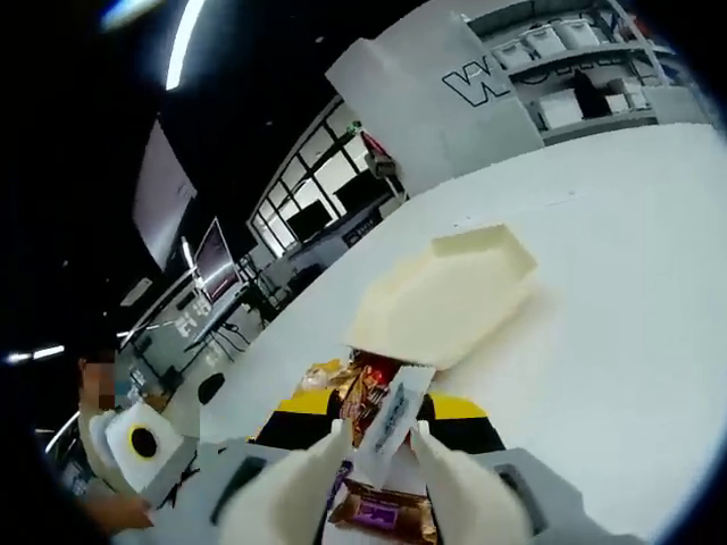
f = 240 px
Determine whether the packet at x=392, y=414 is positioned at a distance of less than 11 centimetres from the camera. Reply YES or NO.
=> NO
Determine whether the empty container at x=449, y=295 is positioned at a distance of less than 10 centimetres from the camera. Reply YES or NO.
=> NO
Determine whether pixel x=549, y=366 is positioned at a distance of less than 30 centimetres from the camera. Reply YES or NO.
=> YES
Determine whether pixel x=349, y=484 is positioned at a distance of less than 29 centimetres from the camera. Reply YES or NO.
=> YES
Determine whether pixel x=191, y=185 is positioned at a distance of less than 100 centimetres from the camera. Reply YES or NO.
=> YES
